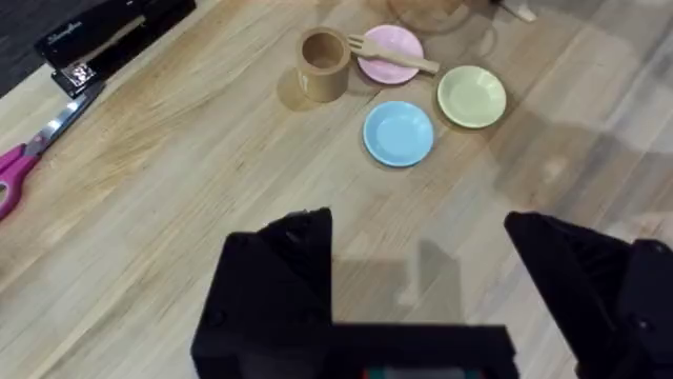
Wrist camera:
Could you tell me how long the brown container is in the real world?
77 mm

